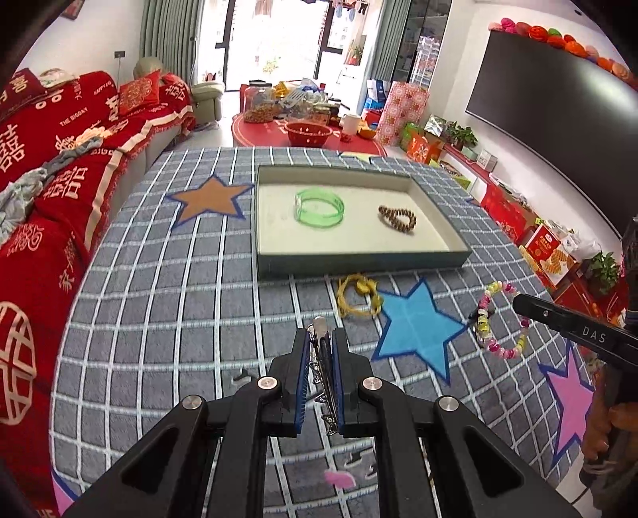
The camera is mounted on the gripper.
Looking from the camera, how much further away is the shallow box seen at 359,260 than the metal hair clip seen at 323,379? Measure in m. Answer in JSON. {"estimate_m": 0.152}
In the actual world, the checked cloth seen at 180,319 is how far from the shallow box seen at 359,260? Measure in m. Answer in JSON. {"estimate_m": 0.195}
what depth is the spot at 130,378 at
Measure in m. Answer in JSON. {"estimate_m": 0.156}
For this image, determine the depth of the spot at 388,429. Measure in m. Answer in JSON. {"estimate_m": 0.057}
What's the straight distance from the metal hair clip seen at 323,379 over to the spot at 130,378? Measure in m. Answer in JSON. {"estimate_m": 0.183}
